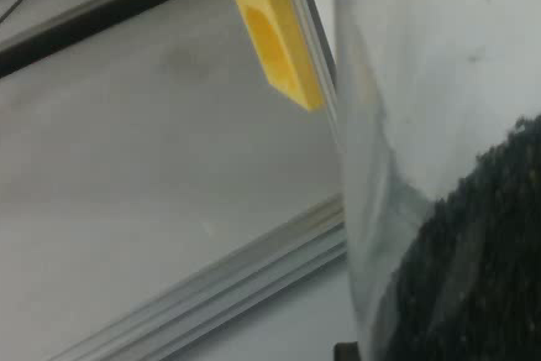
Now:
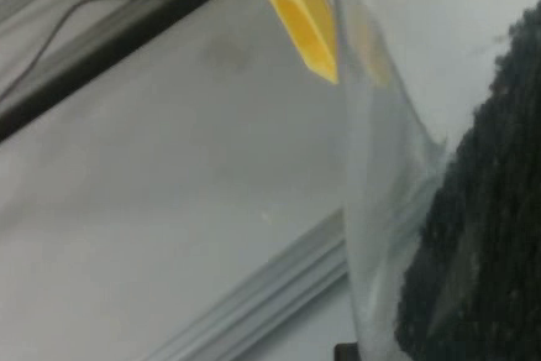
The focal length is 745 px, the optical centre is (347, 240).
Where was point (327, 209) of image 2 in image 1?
[271, 227]
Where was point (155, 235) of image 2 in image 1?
[88, 235]
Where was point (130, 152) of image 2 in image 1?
[72, 149]
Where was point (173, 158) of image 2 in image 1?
[117, 160]
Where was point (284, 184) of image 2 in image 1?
[230, 198]
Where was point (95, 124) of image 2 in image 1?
[39, 117]
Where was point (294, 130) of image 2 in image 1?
[245, 146]
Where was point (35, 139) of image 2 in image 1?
out of view
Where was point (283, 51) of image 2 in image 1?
[242, 68]
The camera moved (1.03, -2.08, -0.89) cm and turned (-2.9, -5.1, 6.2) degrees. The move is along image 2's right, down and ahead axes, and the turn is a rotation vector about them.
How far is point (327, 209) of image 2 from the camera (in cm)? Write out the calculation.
In image 1: (271, 227)
Lens distortion: small
Corrected for the turn = (271, 227) rotated by (2.9, 5.1, -6.2) degrees = (334, 194)
Disparity in y = 194 - 209 = -15 px
Pixels from centre = 194 - 240 = -46 px
Depth = (focal length * move down - pixels from centre * move ahead) / disparity = (745 * (-2.08) - (-46) * (-0.89)) / (-15) = (-1549.6 - 40.94) / (-15) = -1590.54 / (-15) = 106.0 cm
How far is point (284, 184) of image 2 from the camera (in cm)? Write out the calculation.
In image 1: (230, 198)
Lens distortion: small
Corrected for the turn = (230, 198) rotated by (2.9, 5.1, -6.2) degrees = (291, 170)
Disparity in y = 170 - 184 = -14 px
Pixels from centre = 170 - 240 = -70 px
Depth = (focal length * move down - pixels from centre * move ahead) / disparity = (745 * (-2.08) - (-70) * (-0.89)) / (-14) = (-1549.6 - 62.3) / (-14) = -1611.9 / (-14) = 115.1 cm
